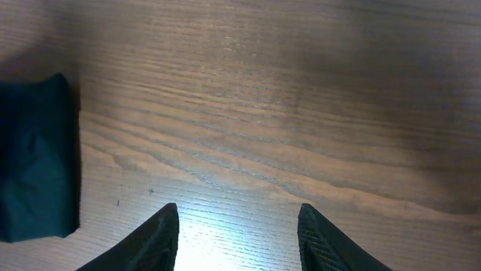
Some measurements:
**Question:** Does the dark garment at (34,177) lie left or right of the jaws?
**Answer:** Left

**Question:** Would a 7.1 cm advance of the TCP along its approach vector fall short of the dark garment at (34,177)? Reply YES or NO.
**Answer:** YES

